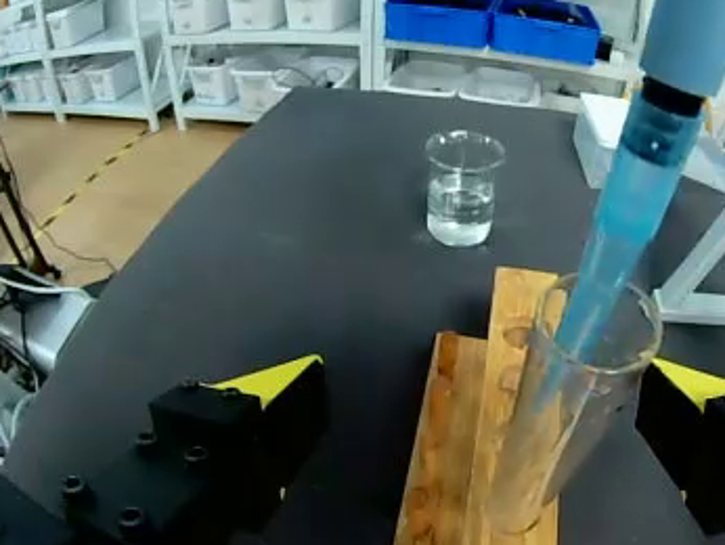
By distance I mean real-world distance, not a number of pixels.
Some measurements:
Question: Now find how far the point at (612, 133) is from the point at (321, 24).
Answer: 5.4 feet

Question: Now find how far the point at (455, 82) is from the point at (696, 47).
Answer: 6.5 feet

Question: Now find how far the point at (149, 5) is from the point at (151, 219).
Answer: 5.1 feet

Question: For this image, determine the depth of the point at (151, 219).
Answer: 5.8 feet

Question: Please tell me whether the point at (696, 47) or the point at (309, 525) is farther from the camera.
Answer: the point at (309, 525)

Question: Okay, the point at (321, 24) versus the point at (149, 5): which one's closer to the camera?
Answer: the point at (321, 24)

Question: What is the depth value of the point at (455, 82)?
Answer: 5.9 feet

